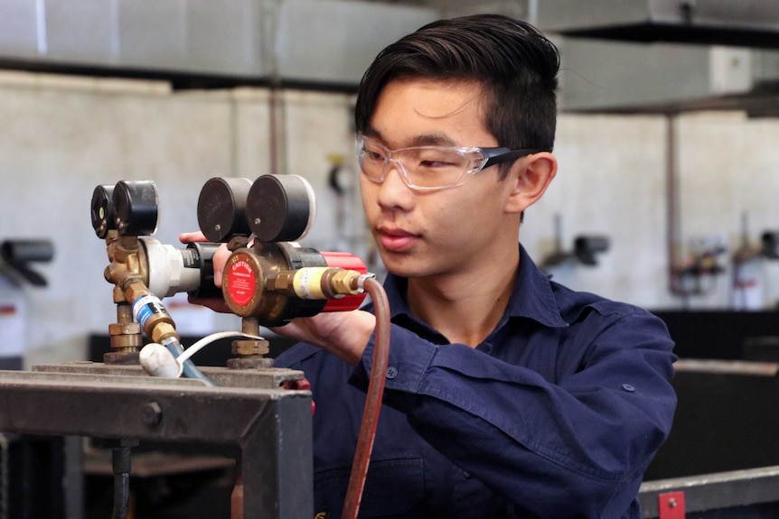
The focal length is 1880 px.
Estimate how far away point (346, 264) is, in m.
1.761
